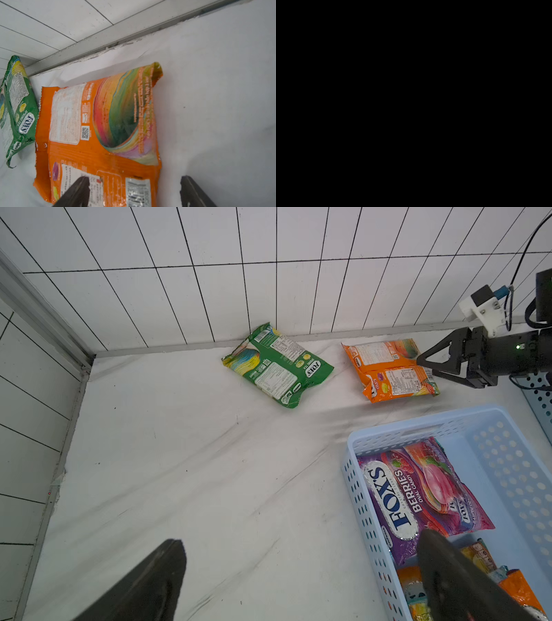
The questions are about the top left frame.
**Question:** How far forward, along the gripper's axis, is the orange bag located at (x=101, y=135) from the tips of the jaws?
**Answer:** ~2.8 centimetres

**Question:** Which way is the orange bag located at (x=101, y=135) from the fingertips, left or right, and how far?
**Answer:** left 2.8 centimetres

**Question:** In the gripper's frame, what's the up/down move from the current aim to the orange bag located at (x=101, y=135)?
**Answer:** up 1.6 centimetres

